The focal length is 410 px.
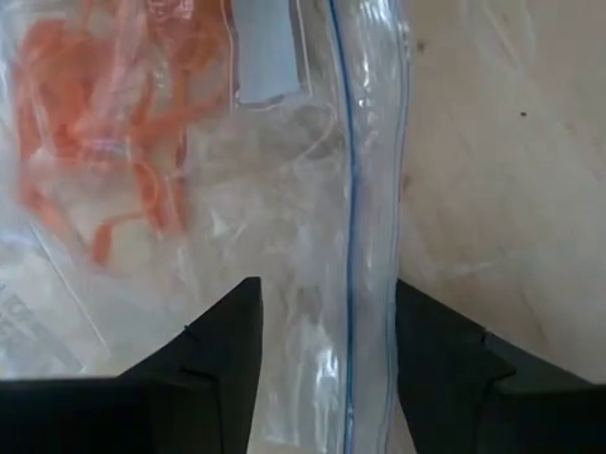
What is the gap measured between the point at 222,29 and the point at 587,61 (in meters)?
0.113

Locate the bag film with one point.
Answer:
(92, 139)

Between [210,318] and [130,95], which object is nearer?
[210,318]

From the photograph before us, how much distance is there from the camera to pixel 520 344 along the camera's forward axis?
103mm

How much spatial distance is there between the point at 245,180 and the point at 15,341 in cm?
11.8

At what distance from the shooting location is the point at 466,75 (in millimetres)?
116

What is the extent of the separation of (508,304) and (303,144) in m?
0.074

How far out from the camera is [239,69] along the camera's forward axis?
0.143 metres

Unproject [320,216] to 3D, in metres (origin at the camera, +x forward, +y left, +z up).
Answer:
(0.125, -0.005, 0.003)

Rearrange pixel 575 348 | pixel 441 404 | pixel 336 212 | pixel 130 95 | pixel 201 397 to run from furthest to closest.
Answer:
pixel 130 95, pixel 336 212, pixel 575 348, pixel 441 404, pixel 201 397

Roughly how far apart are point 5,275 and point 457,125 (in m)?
0.184

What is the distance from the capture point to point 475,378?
0.066m

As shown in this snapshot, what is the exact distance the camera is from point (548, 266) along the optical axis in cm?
10.3

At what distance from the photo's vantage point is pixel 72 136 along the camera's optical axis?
0.535 ft

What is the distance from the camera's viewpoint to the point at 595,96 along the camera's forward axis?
105 millimetres

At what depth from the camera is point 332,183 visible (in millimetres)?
126

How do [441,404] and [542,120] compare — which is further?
[542,120]

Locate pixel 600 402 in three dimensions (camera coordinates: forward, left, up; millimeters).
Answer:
(44, -31, -19)
